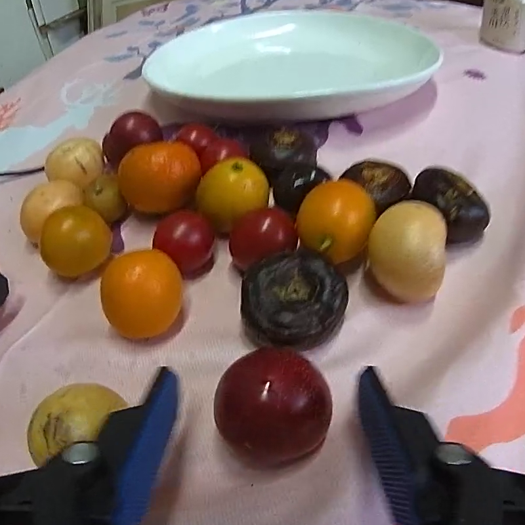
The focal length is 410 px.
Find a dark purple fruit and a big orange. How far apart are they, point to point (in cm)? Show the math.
Dark purple fruit: pixel (293, 294), depth ≈ 15.4 cm
Big orange: pixel (140, 285), depth ≈ 15.2 cm
Difference in the image plane ≈ 5.9 cm
Depth difference = 15.4 - 15.2 = 0.2 cm
Total distance = √(difference in the image plane² + depth difference²) = √(5.9² + 0.2²) = 5.9 cm
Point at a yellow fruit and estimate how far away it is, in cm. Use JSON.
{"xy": [71, 416], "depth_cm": 11.0}
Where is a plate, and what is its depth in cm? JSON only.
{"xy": [264, 66], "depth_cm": 34.2}
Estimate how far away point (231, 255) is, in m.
0.185
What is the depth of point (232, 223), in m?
0.192
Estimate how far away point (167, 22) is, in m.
0.529
